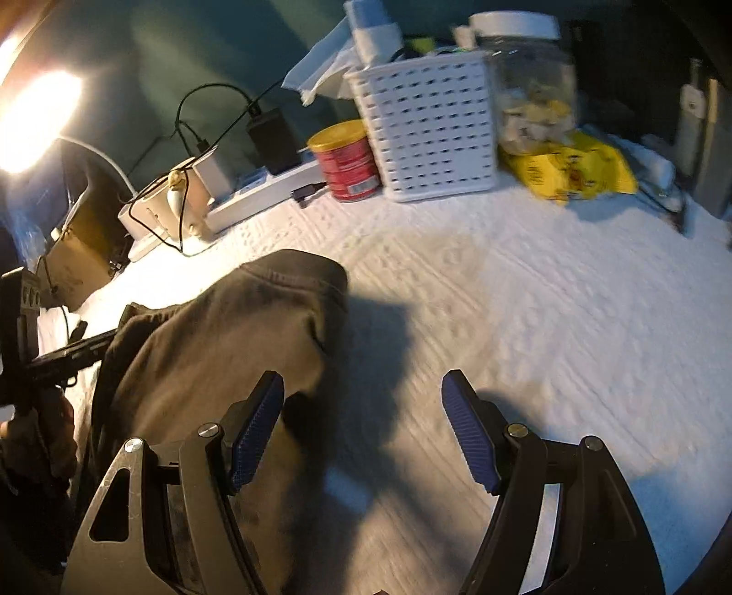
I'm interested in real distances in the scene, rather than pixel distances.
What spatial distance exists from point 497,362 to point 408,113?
0.160 metres

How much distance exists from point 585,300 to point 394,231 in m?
0.141

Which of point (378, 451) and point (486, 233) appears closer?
point (378, 451)

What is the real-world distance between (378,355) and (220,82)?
0.301 meters

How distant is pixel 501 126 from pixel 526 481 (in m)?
0.203

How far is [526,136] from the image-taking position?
150mm

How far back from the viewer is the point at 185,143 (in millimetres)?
288

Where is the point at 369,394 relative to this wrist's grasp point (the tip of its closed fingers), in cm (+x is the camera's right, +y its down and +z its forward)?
(0.2, 1.3, 0.9)

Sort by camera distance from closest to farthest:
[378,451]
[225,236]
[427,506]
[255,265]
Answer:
[427,506] → [378,451] → [255,265] → [225,236]

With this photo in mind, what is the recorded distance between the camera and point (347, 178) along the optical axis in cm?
22.3

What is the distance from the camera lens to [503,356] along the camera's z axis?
5.05 inches

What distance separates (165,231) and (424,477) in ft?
1.272

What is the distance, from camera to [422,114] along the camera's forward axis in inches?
6.09

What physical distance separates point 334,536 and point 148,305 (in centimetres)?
29.5

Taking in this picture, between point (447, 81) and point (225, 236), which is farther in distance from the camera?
point (225, 236)

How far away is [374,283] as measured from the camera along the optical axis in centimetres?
18.1

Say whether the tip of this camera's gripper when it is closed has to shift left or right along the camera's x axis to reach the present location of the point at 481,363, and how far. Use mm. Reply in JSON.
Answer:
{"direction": "right", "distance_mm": 59}

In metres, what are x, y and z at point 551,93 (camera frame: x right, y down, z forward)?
(0.128, -0.139, 0.122)

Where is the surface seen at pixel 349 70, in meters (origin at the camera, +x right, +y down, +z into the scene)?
(-0.011, -0.180, 0.172)

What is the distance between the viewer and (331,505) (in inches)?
4.23

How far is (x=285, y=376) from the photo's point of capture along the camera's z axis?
13.1 cm

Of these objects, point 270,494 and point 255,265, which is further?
point 255,265

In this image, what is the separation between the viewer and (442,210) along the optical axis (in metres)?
0.202

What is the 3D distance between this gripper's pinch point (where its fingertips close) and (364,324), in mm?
41

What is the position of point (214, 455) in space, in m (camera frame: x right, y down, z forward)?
(-0.042, 0.045, 0.063)

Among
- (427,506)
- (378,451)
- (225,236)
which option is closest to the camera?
(427,506)

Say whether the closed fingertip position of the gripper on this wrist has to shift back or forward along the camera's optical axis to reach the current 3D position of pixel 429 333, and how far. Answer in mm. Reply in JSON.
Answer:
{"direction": "forward", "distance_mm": 20}
